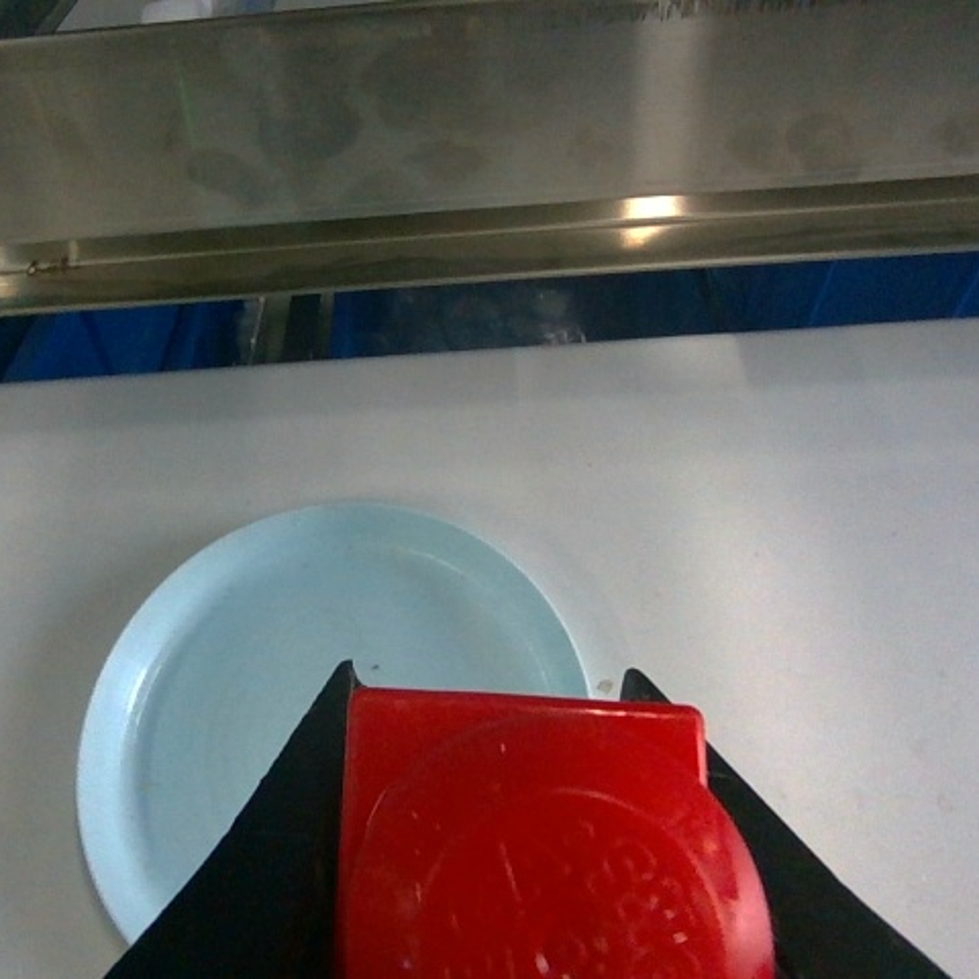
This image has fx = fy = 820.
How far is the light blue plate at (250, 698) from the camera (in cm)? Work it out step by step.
Physical size ≈ 18.0 cm
Edge pixels: (78, 792), (509, 559)
Apparent size = √((509 - 78)² + (792 - 559)²) = 490 px
Depth = focal length · physical size / apparent size = 820 · 18.0 / 490 = 30.1 cm
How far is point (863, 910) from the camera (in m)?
0.063
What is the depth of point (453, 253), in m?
0.309
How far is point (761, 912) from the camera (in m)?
0.060
